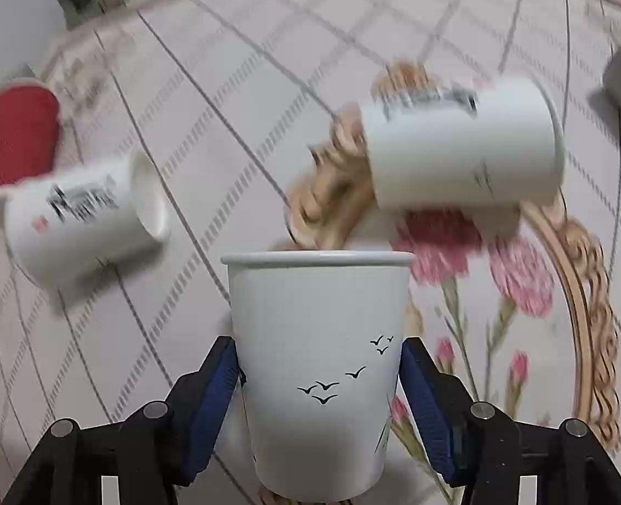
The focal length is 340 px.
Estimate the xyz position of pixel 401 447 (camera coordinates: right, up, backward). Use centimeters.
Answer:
(4.4, -9.6, -14.3)

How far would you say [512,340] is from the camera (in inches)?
5.86

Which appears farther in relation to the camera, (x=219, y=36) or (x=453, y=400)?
(x=219, y=36)

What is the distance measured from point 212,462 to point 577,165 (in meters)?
0.29

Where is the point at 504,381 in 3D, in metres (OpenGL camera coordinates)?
(0.099, -0.066, -0.143)

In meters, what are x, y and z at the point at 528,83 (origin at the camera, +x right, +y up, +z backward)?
(0.097, 0.076, -0.114)

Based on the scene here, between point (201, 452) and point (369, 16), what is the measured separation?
30.3 centimetres

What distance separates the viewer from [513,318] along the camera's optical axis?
5.99 inches

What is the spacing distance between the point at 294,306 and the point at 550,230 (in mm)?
164

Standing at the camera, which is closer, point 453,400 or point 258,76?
point 453,400

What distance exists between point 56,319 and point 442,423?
25.0cm

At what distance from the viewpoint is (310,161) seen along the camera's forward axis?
19.4 cm

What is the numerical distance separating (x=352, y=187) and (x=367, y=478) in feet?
0.47

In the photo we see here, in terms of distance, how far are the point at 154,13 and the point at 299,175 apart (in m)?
0.30

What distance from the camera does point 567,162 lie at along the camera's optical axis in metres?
0.17

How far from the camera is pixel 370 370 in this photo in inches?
3.69

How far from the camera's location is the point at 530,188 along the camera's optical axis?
0.416 feet

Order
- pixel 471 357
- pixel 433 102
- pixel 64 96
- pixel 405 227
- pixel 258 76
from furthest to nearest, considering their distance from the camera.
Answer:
pixel 64 96
pixel 258 76
pixel 405 227
pixel 471 357
pixel 433 102

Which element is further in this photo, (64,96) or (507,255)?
(64,96)

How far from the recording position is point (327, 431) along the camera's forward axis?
0.300 feet

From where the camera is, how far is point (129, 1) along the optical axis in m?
0.32

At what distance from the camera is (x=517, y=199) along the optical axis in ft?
0.45

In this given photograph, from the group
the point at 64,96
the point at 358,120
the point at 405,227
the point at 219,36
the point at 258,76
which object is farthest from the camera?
the point at 64,96
